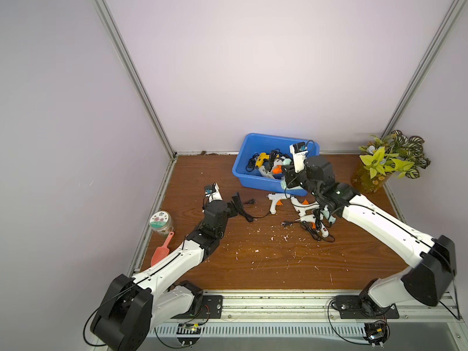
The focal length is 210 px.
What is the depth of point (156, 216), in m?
0.898
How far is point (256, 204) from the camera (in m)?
1.031
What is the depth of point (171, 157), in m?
1.268
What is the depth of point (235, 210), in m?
0.767
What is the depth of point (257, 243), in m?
0.905
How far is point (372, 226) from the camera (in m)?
0.496
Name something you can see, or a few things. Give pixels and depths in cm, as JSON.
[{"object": "glass jar floral lid", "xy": [161, 221], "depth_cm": 88.1}, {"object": "black power plug cable", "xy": [236, 203], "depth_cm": 77.0}, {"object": "potted green plant", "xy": [381, 159], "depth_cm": 88.4}]
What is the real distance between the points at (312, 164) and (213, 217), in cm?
31.5
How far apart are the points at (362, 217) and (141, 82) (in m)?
1.019
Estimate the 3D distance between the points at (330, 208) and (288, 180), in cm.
17.5
